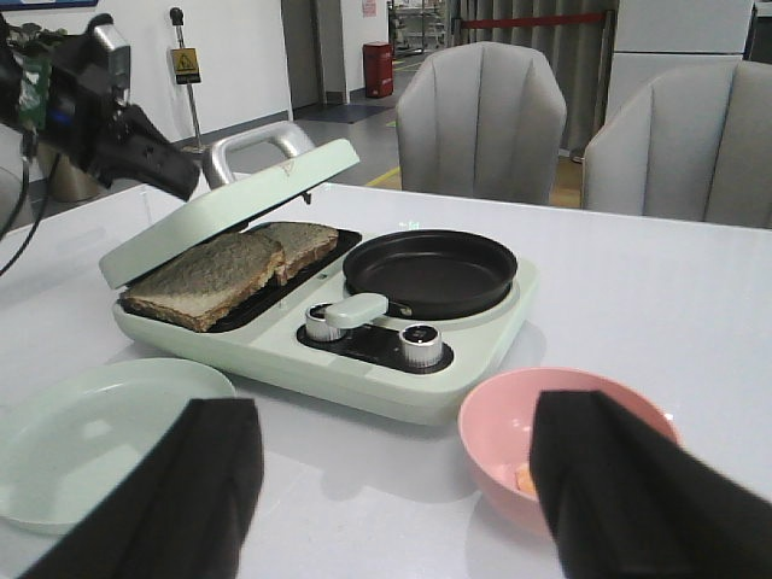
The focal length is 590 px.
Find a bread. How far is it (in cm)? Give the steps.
Location: (205, 282)
Edge pixels: (155, 317), (269, 238)
Size in the image = sqrt((269 - 155)**2 + (317 - 238)**2) = 139 px
Real size ~ 13.5 cm
Distance from the camera = focal length * real size / size in the image = 590 * 13.5 / 139 = 57.3 cm
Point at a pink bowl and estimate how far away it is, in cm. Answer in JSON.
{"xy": [497, 410], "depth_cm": 41.6}
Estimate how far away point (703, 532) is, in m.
0.067
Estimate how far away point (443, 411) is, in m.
0.422
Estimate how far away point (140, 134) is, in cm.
48.8
